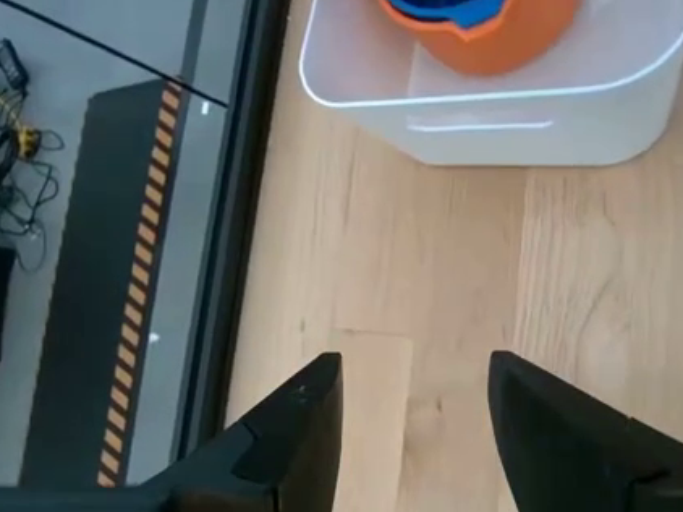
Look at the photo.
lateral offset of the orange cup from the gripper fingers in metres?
0.038 m to the right.
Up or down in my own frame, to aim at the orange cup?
Head up to aim at the orange cup.
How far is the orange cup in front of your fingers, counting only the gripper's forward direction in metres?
0.146 m forward.
